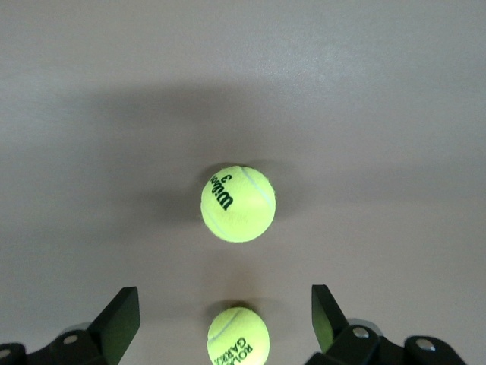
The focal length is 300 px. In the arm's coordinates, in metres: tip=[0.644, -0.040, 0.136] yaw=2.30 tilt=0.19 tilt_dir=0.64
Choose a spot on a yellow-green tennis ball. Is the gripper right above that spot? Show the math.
Yellow-green tennis ball: at (238, 195)
Where the gripper would land: (232, 227)
Error right in the picture ≈ 0.006 m
Error up in the picture ≈ 0.025 m
Picture right, in the arm's axes = (cos(yaw), sin(yaw)) = (cos(2.30), sin(2.30)) = (-0.666, 0.746)
Picture up, in the arm's axes = (-sin(yaw), cos(yaw)) = (-0.746, -0.666)
Move = error right * picture right + error up * picture up = 0.006 * (-0.666, 0.746) + 0.025 * (-0.746, -0.666) = (-0.023, -0.012) m
Goal = tip + move = (0.644, -0.040) + (-0.023, -0.012) = (0.621, -0.052) m
Distance to move = sqrt((-0.023)^2 + (-0.012)^2) = 0.026 m
Lined up (within 0.02 m)? 0.026 >= 0.02, so no
